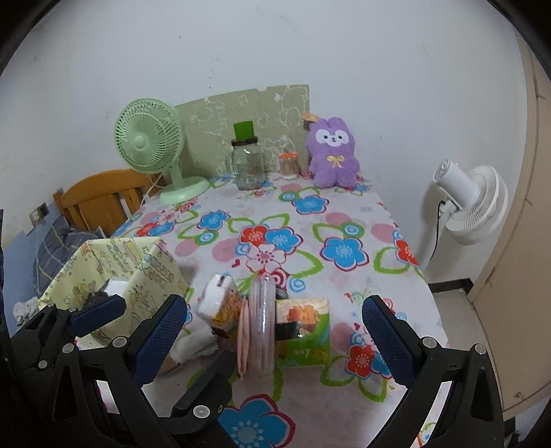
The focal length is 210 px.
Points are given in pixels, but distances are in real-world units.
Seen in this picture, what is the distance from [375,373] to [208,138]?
2.416 feet

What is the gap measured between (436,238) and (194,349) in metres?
0.756

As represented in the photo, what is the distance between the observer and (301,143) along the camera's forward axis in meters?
0.620

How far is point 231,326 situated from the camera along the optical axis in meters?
0.207

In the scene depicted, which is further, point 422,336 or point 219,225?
point 219,225

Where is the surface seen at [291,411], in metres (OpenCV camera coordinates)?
(0.017, 0.171, 0.155)

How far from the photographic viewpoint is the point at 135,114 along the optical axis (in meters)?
0.382

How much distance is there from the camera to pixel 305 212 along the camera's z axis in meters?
0.448

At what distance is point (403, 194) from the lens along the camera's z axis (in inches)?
26.34

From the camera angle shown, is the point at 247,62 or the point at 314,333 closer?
the point at 314,333

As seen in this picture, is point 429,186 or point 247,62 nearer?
point 247,62

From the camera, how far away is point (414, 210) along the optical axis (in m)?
0.696

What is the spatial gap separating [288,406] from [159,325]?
0.541 feet

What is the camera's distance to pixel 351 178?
0.516 meters

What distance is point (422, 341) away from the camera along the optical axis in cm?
6.3

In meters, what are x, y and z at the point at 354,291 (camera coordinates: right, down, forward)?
(0.110, 0.075, 0.269)

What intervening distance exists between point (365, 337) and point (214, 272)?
243 millimetres
